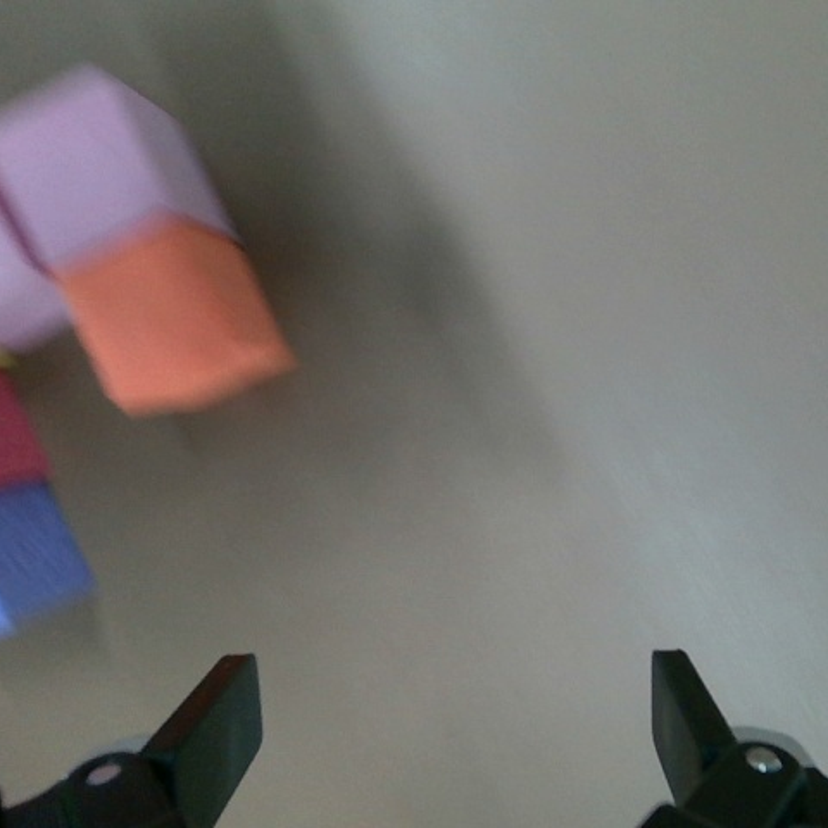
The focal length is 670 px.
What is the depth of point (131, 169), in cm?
26.7
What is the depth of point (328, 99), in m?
0.319
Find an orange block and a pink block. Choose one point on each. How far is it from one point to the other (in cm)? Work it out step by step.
Orange block: at (176, 328), depth ~ 26.6 cm
Pink block: at (88, 159), depth ~ 26.8 cm
Difference across the image ~ 7.8 cm
Depth difference = 26.8 - 26.6 = 0.2 cm
Total distance = sqrt(difference across the image**2 + depth difference**2) = sqrt(7.8**2 + 0.2**2) = 7.8 cm
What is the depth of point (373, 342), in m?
0.326
